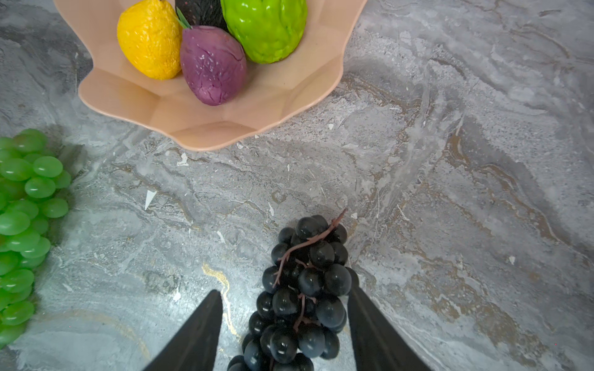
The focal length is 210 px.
Do you know how far the fingertips are from the bumpy lime-green ball at [264, 23]? In millimetres, please. Format: JSON
Answer:
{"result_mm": 179}
To aim at the small purple ball at [211, 54], must I shift up or down in what my camera sees? Format: JSON
Answer:
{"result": "up"}
What's the lateral misalignment of the small purple ball at [211, 54] relative to the jaws? In millimetres, please. Format: JSON Use signs: + is right.
Answer:
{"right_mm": -52}
How far does the camera sit from the small purple ball at [211, 54]? In millimetres, please. Format: JSON
Answer:
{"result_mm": 159}
